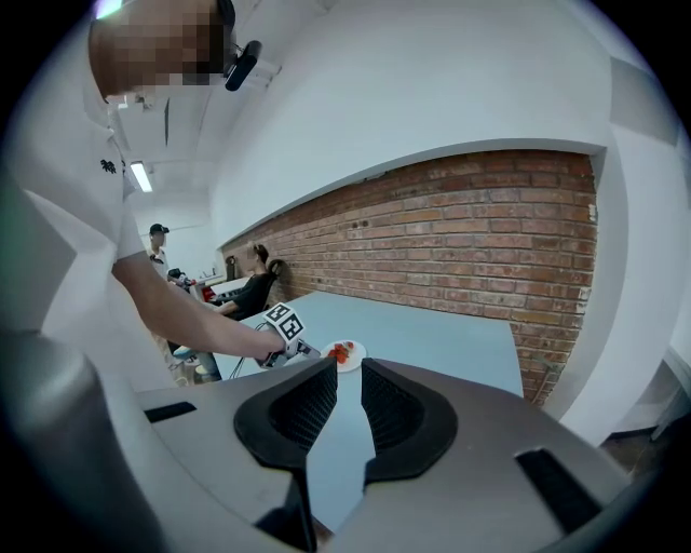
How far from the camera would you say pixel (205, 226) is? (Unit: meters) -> ~2.975 m.
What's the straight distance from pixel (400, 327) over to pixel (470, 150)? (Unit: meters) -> ~0.717 m.
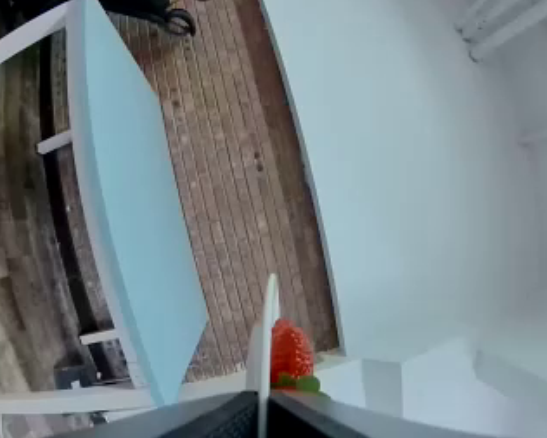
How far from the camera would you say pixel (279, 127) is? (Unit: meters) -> ~1.370 m.
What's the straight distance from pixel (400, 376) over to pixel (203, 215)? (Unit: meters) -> ~1.280 m.
